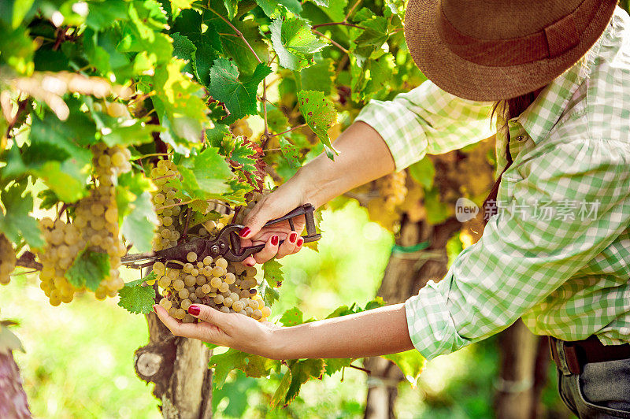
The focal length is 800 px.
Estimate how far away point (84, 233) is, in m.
0.752
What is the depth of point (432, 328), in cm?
97.7
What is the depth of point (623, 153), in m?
0.892
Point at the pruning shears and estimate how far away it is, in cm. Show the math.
Location: (222, 243)
Opposite edges: (124, 264), (313, 221)
Apparent span = √((313 − 124)² + (264 − 221)²) = 194 px
True span ≈ 23.0 cm
Depth = focal length × true span / apparent span = 800 × 23.0 / 194 = 94.8 cm
